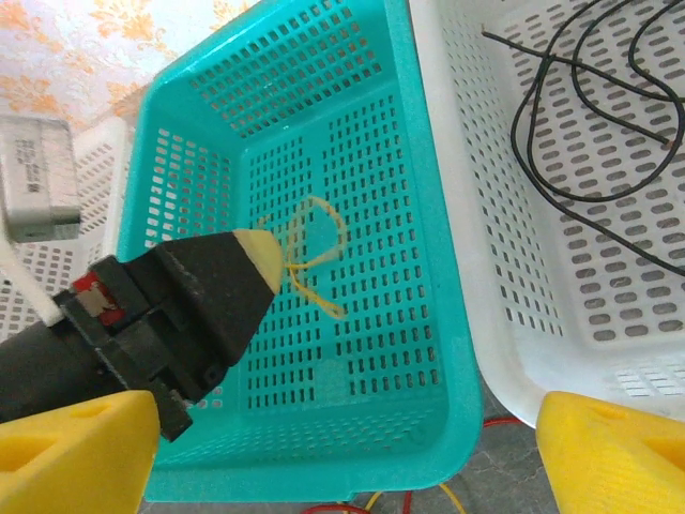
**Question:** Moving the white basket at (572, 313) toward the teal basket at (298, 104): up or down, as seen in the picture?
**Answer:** up

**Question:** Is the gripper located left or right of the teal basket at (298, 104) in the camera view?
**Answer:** right

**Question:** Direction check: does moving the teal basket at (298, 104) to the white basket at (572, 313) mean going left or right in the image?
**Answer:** right

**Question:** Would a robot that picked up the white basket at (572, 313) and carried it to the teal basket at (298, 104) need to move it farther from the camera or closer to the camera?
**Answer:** farther

